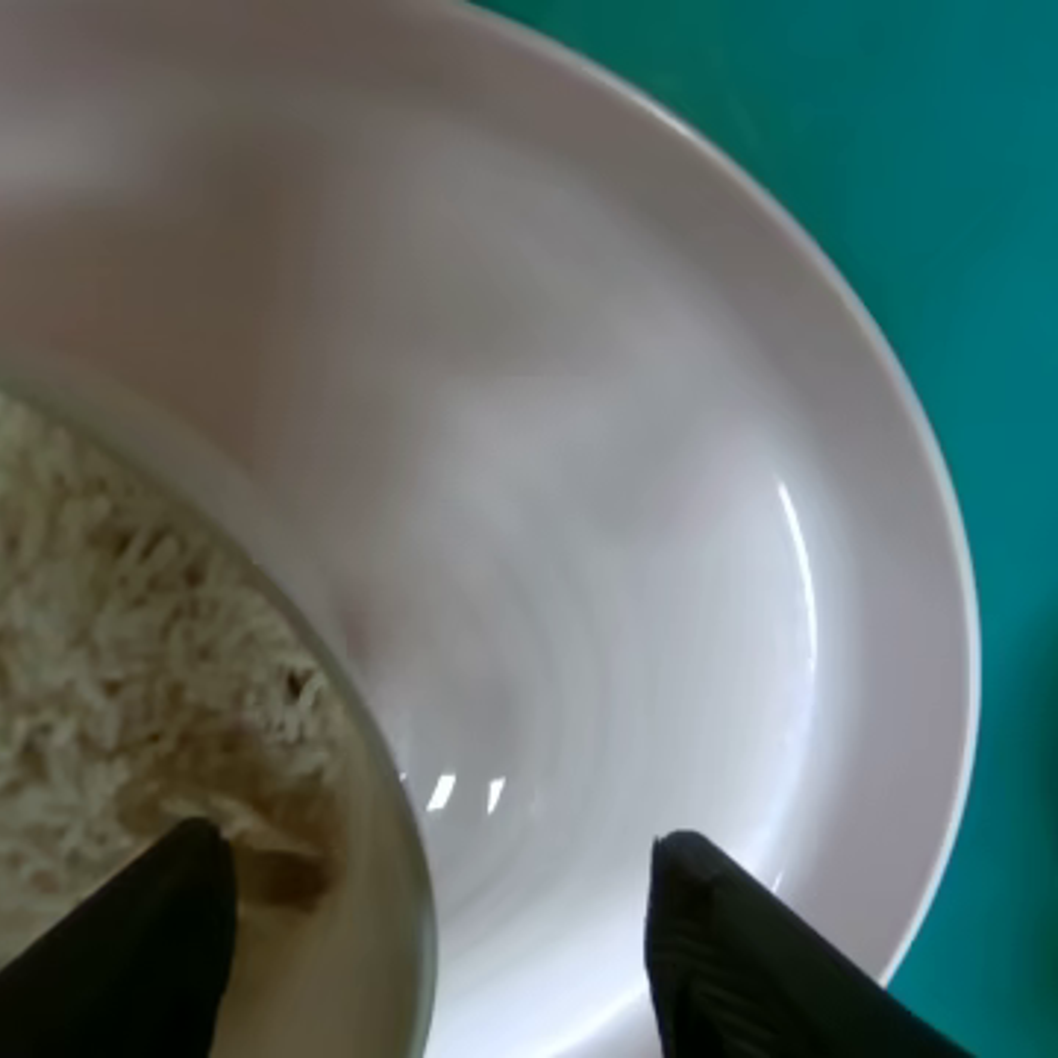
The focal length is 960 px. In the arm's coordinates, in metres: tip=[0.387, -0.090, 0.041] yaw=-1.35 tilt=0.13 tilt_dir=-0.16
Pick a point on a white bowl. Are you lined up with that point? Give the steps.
White bowl: at (327, 216)
Where the gripper would land: (424, 694)
Offset right in the image ≈ -0.012 m
Offset up in the image ≈ 0.062 m
Image right, in the arm's axes = (cos(yaw), sin(yaw)) = (cos(-1.35), sin(-1.35)) = (0.219, -0.976)
Image up, in the arm's axes = (-sin(yaw), cos(yaw)) = (0.976, 0.219)
Move = offset right * image right + offset up * image up = -0.012 * (0.219, -0.976) + 0.062 * (0.976, 0.219) = (0.058, 0.025) m
Target = tip + move = (0.387, -0.090) + (0.058, 0.025) = (0.445, -0.065) m
Distance to move = sqrt(0.058^2 + 0.025^2) = 0.063 m
Lined up (within 0.02 m)? 0.063 >= 0.02, so no
